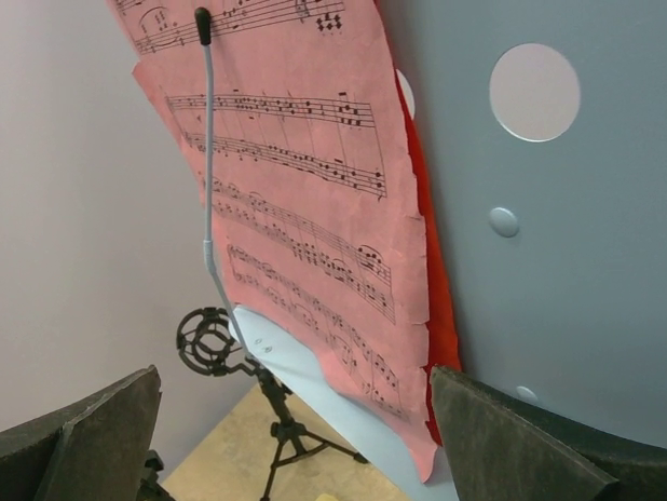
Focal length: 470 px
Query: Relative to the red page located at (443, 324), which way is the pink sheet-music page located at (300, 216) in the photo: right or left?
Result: left
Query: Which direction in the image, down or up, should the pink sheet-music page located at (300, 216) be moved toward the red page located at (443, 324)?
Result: down
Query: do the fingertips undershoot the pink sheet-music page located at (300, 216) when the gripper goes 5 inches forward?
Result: no
